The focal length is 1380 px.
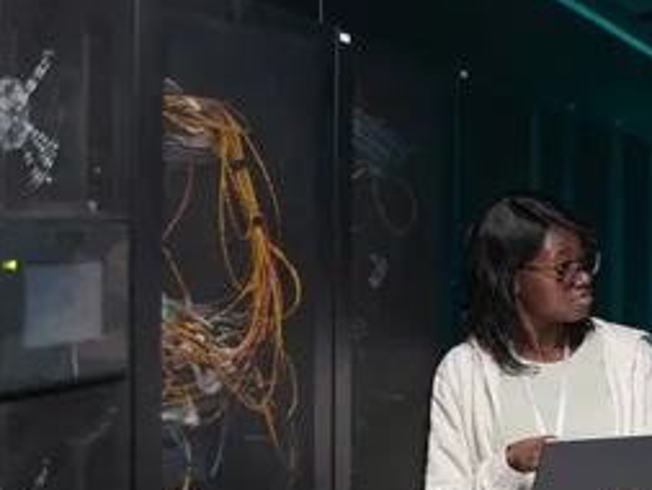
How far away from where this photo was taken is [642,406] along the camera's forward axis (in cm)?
298

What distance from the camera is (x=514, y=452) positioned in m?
2.79

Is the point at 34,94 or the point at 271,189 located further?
the point at 271,189

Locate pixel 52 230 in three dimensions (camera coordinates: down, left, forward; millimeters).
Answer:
(-19, 368, 1928)

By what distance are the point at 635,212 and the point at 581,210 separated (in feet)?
2.66

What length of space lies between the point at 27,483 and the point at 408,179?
146 cm

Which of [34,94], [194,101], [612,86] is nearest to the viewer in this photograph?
[34,94]

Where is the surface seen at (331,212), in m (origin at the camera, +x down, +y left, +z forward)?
(-0.06, -0.01, 2.79)

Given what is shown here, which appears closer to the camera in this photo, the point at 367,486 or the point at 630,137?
the point at 367,486

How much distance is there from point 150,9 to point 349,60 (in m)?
0.76

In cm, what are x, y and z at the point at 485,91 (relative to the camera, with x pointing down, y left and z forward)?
(-41, -43, 366)

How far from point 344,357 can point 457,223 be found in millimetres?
717

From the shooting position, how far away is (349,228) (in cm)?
288

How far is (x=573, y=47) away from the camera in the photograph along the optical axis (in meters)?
4.75

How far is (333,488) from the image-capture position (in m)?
2.82

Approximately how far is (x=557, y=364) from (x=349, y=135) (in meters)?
0.71

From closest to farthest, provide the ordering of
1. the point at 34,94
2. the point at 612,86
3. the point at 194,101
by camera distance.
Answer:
the point at 34,94, the point at 194,101, the point at 612,86

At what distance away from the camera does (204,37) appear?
2322 mm

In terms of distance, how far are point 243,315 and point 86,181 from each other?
53 cm

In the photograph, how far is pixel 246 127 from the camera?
8.07 feet

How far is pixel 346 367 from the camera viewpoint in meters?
2.87

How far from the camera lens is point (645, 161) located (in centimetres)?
558

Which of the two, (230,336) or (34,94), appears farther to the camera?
(230,336)
